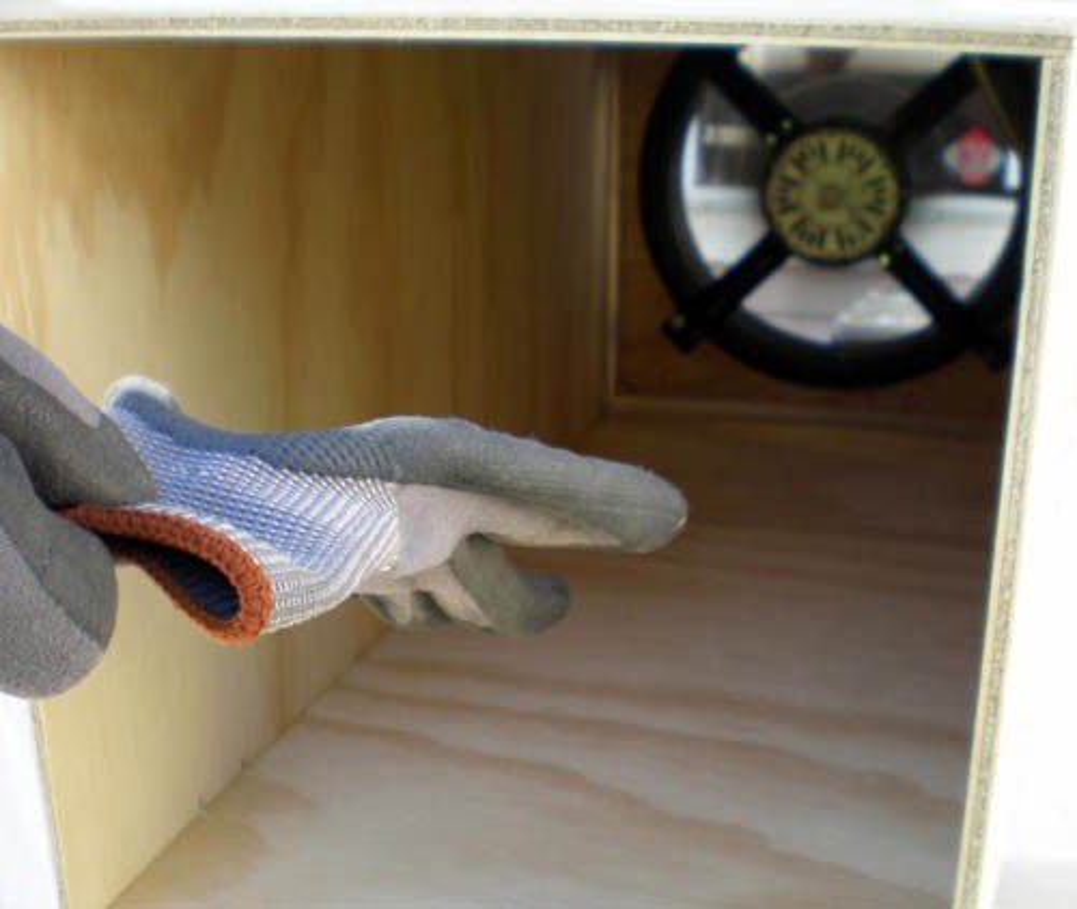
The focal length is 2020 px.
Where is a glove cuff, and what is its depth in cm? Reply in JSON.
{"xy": [190, 567], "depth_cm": 68.7}
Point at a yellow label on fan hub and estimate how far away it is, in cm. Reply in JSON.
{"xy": [832, 194], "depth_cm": 160.1}
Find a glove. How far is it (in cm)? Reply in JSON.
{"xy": [365, 518], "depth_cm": 71.9}
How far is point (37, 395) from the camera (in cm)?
66.2
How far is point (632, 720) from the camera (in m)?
1.06
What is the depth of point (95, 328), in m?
0.88
